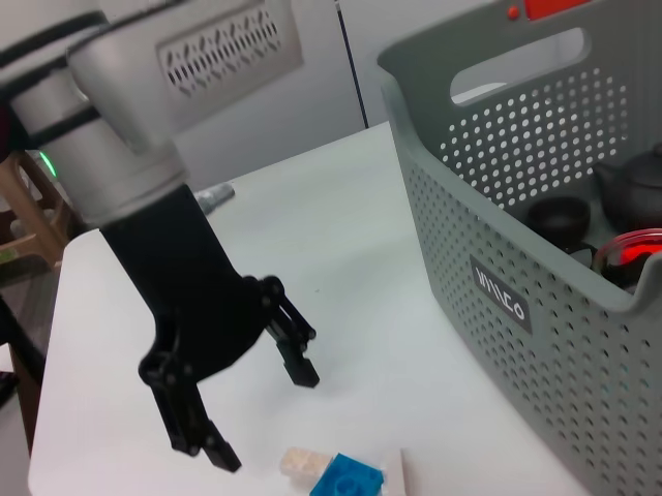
- the spot at pixel <548, 214> depth from viewpoint: 0.503 m
- closest between the spot at pixel <155, 131> and the spot at pixel <306, 285>: the spot at pixel <155, 131>
- the spot at pixel <393, 220> depth from viewpoint: 0.598 m
- camera depth of the spot at pixel <537, 113>: 0.480 m
- range offset the spot at pixel <398, 118> behind the spot at pixel <462, 186>: 0.050 m
- the spot at pixel <462, 186> to the spot at pixel <537, 113> straight line: 0.204 m
- real distance the spot at pixel <155, 131> to the spot at pixel <548, 214>: 0.344 m
